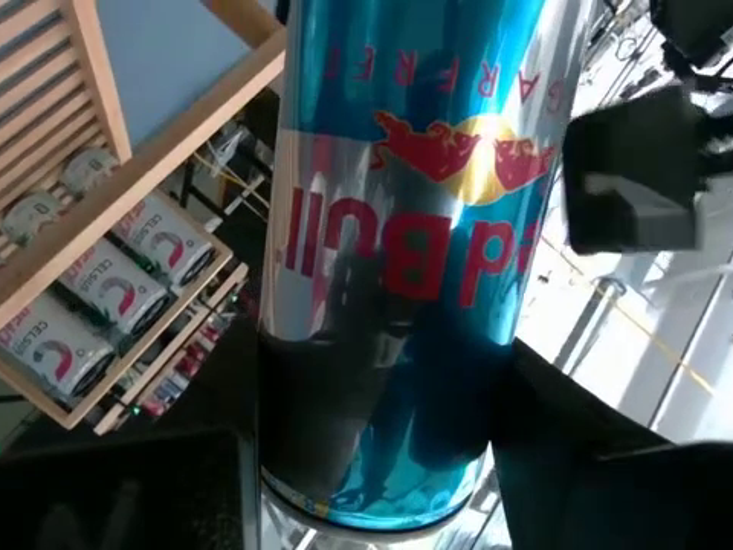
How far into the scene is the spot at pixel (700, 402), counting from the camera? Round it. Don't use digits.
One hundred fifteen inches.
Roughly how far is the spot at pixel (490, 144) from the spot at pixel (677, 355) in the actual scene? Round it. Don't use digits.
One hundred thirty-six inches.
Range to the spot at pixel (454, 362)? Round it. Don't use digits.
Three inches.
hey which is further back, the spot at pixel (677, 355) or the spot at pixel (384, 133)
The spot at pixel (677, 355).
